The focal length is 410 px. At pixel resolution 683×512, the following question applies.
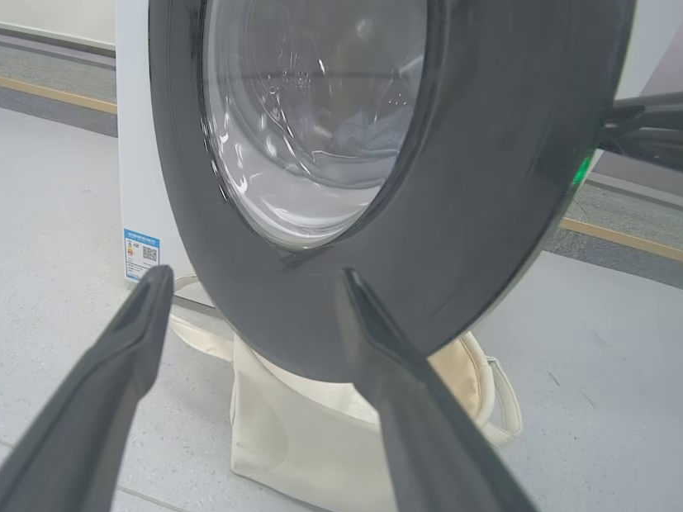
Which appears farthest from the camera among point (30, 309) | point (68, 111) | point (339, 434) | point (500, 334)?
point (68, 111)

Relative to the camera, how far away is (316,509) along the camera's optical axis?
537 mm

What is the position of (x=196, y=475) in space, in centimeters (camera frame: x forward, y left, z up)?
(52.5, 19.0, -29.3)

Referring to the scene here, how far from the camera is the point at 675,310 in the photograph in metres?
1.189

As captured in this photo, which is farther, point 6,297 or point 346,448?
point 6,297

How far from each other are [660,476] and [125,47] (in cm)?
105.3

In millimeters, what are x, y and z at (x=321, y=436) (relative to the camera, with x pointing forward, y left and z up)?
(434, 22, -188)

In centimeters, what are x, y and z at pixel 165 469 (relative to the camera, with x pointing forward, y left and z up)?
(51.7, 23.1, -28.5)

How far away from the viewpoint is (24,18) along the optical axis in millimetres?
1423

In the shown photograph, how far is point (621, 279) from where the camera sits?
1256mm

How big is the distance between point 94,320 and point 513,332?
84.5 centimetres

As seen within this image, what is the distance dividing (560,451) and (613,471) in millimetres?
85

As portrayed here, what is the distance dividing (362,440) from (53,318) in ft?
1.908

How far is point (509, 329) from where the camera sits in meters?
0.949

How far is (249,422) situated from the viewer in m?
0.473

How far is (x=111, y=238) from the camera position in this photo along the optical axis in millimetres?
855

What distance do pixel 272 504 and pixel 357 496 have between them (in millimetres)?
121

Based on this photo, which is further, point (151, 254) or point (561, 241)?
point (561, 241)

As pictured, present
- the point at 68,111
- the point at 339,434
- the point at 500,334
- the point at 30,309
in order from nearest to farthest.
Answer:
the point at 339,434 → the point at 30,309 → the point at 500,334 → the point at 68,111

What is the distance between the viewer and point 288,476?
49.7 cm

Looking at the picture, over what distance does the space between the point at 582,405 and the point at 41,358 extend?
37.47 inches

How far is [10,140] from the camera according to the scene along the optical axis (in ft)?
3.560

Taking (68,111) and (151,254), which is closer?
(151,254)
